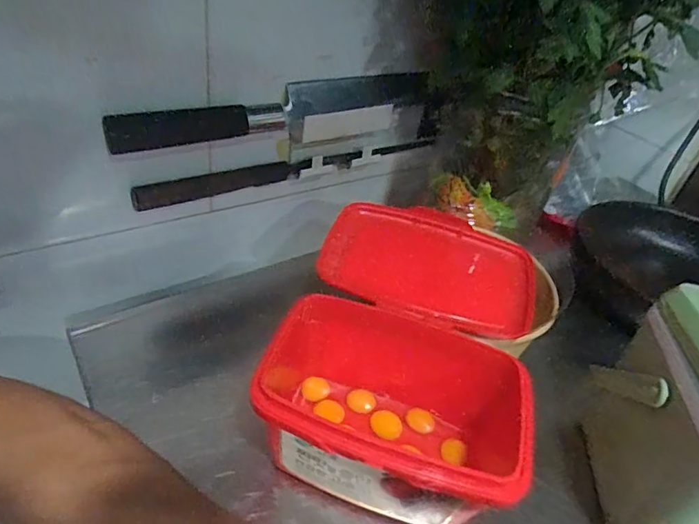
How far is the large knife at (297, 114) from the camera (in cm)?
42.4
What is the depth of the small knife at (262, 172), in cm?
47.0
